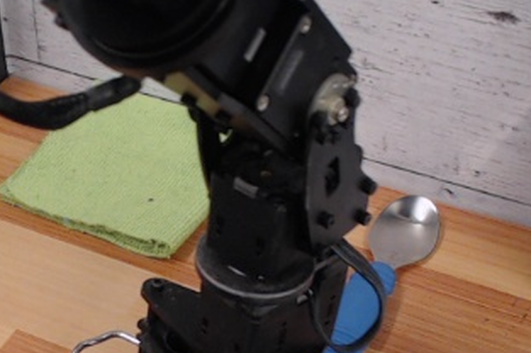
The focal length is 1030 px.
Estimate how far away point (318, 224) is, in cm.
31.6
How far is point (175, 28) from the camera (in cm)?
22.0
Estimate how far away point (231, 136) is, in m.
0.334
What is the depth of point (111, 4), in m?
0.227
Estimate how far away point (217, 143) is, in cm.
32.8
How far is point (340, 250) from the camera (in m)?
0.350
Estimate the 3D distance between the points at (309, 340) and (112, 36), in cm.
17.0
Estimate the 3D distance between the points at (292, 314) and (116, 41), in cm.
14.7
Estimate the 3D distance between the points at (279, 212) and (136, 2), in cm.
11.2
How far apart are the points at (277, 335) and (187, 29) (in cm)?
15.0
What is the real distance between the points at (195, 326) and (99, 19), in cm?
15.5
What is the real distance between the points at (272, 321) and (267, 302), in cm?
1.6
